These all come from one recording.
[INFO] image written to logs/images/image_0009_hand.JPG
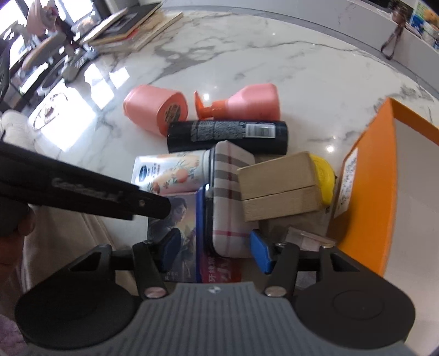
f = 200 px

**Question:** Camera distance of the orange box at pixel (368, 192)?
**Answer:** 4.7 inches

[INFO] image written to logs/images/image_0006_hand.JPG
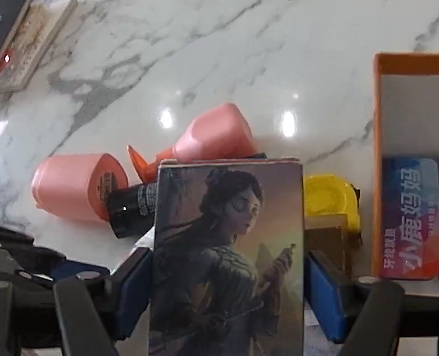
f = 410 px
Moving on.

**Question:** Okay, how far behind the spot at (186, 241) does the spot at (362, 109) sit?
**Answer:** 8.5 inches

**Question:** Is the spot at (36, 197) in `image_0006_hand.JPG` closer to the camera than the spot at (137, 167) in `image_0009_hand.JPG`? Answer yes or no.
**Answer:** no

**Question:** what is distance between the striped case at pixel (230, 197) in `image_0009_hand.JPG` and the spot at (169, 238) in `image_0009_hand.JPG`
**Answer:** 2.7 inches

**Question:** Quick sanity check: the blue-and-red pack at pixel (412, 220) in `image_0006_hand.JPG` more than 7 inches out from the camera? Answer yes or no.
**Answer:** yes

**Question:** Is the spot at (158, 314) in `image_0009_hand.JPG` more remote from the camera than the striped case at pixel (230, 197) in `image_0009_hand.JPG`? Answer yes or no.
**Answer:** no

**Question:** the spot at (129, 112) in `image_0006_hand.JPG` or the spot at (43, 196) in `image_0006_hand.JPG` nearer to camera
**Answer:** the spot at (43, 196) in `image_0006_hand.JPG`

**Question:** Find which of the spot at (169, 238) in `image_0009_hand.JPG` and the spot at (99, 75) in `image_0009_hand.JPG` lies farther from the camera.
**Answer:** the spot at (99, 75) in `image_0009_hand.JPG`

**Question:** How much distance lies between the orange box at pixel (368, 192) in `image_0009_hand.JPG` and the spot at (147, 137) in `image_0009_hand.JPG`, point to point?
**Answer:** 10.4 inches

